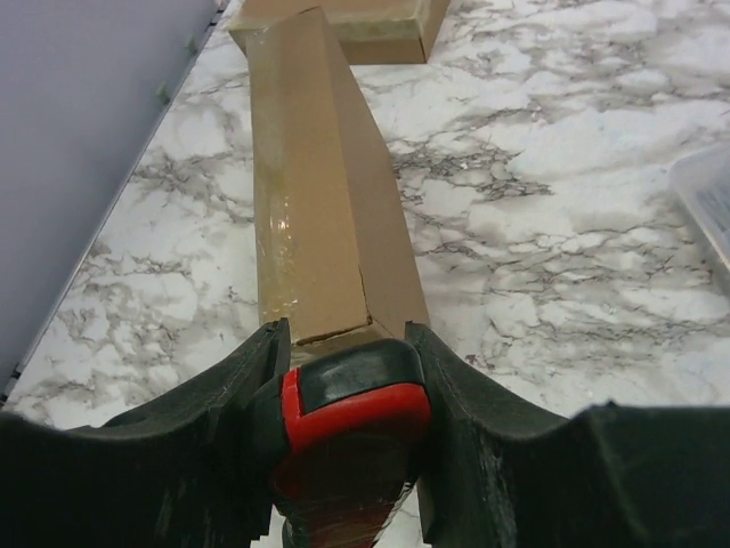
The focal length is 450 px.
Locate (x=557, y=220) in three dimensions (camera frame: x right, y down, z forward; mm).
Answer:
(168, -50, 397)

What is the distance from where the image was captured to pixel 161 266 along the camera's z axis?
53.4 cm

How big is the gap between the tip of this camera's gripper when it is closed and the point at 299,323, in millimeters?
86

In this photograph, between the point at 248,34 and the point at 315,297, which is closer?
the point at 315,297

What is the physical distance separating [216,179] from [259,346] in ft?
1.619

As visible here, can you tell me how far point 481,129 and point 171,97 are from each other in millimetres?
508

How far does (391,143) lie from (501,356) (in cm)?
26.1

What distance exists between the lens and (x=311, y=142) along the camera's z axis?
27.7cm

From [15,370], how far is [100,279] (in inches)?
6.63

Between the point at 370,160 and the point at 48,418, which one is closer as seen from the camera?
the point at 370,160

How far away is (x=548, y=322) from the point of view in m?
0.365

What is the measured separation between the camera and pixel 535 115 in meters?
0.448

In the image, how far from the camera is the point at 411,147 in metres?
0.483

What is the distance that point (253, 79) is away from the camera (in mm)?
319

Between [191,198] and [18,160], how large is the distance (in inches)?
8.43

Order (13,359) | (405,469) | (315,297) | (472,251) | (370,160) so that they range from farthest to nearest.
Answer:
(13,359) → (472,251) → (370,160) → (315,297) → (405,469)

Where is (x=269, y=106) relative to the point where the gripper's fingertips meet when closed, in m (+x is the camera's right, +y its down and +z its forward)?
(-0.061, -0.135, 0.153)

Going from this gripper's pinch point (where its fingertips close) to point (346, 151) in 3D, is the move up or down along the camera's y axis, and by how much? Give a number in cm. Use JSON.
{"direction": "up", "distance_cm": 9.8}

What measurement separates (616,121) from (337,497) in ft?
1.438

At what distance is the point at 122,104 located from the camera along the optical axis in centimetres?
65.4

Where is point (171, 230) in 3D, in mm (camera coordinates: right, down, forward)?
(-244, -59, 553)

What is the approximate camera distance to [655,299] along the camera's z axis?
0.346 m

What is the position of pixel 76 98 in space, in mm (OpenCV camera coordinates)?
(-394, -241, 596)

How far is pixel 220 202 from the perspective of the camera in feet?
1.786

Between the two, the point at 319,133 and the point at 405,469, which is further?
the point at 319,133

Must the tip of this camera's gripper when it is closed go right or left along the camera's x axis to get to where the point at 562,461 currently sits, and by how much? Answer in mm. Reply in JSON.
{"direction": "right", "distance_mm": 24}

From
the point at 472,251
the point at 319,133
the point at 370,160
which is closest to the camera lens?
the point at 319,133
